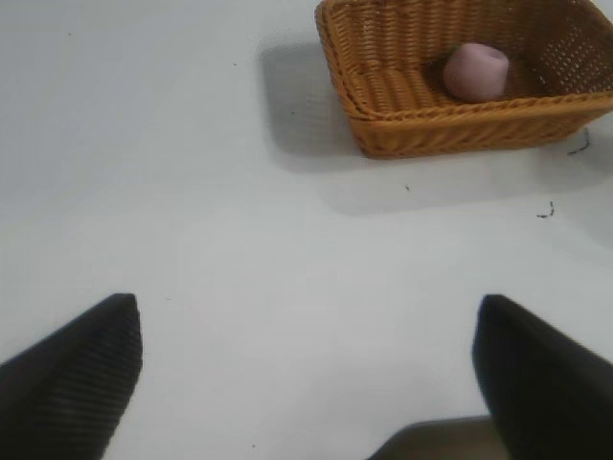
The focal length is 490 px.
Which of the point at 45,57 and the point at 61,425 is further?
the point at 45,57

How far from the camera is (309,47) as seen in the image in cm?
53.5

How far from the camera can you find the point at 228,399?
1.034 ft

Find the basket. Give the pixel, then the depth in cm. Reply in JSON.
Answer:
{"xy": [431, 129], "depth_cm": 38.4}

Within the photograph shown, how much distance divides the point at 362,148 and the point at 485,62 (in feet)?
0.460

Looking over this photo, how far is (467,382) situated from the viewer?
0.324m

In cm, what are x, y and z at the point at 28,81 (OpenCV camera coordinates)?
(-27.7, -13.2, 48.6)

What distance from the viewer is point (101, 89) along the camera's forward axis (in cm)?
48.3

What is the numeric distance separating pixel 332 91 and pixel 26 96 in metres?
0.293

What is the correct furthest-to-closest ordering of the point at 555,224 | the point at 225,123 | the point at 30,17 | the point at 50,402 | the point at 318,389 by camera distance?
the point at 30,17 → the point at 225,123 → the point at 555,224 → the point at 318,389 → the point at 50,402

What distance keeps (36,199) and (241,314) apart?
201 millimetres

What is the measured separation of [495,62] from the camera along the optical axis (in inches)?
17.76

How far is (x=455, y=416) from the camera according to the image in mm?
311

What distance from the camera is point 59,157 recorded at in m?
0.431

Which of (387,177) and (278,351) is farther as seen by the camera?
(387,177)

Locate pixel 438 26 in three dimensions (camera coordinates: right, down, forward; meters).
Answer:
(0.124, -0.188, 0.490)

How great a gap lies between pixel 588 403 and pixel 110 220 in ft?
1.234

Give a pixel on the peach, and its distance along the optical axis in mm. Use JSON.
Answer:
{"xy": [476, 72], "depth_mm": 454}

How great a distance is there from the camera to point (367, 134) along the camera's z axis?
15.40 inches
